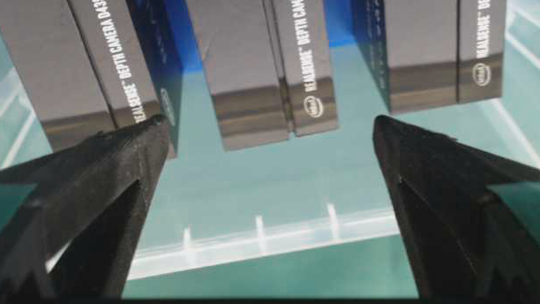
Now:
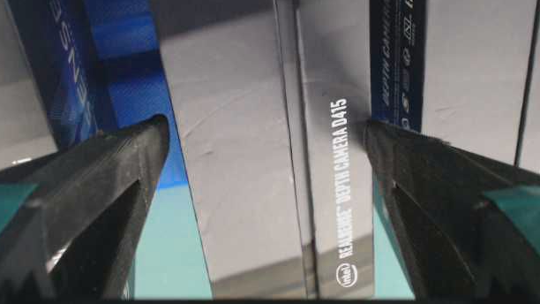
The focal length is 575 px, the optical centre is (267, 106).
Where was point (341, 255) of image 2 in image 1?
[306, 89]
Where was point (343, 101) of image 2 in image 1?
out of view
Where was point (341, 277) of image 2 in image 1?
[309, 108]
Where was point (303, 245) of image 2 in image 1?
[279, 78]
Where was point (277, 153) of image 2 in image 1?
[251, 1]
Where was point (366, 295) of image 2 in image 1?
[329, 127]
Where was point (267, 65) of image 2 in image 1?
out of view
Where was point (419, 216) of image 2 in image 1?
on the gripper
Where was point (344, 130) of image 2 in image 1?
out of view
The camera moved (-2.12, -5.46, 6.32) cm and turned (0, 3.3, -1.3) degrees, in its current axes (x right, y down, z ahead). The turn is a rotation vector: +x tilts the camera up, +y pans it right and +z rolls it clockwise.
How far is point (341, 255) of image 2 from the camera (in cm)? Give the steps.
Match in image 1: (306, 89)
Lens distortion: small
Corrected for the turn = (306, 89) rotated by (0, -3.3, 1.3) degrees = (273, 90)
Shift in y = 90 - 255 = -165 px
Pixels from centre = 90 - 106 = -16 px
Depth = (focal length · move down - pixels from centre · move ahead) / shift = (575 · (-5.46) - (-16) · 6.32) / (-165) = (-3139.5 - (-101.12)) / (-165) = -3038.38 / (-165) = 18.4 cm
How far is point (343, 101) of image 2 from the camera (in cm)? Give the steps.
Match in image 1: out of view, so can't triangulate
Depth ≈ 15.5 cm
